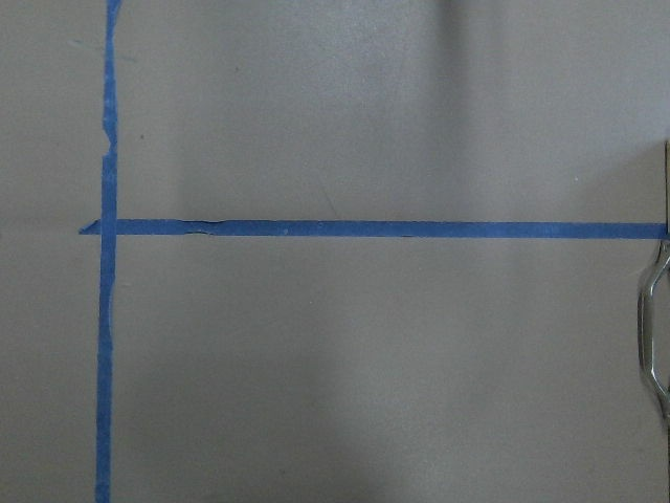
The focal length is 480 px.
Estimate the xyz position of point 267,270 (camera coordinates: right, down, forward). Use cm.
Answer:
(-4.4, 1.3, 30.9)

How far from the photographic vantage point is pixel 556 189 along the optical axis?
30.8cm

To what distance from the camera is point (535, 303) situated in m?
0.31

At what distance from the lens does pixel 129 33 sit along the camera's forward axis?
0.31 metres

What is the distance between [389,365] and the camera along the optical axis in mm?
308

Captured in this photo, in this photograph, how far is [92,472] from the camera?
12.19 inches

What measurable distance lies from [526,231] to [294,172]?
5.98 inches

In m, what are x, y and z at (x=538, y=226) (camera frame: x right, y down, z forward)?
(0.128, -0.015, 0.307)

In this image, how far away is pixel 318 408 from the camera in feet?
1.01

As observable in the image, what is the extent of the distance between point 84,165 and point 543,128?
0.29 metres

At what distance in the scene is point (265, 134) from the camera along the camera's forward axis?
310mm

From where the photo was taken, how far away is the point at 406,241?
309 millimetres

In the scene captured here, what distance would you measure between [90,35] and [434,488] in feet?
1.20

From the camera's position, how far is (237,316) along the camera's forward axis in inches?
12.18

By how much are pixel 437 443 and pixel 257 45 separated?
0.915ft

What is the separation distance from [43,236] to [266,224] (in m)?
0.14

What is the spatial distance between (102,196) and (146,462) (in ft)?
0.57

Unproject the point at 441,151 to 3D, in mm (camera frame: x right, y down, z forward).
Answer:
(67, -63, 309)
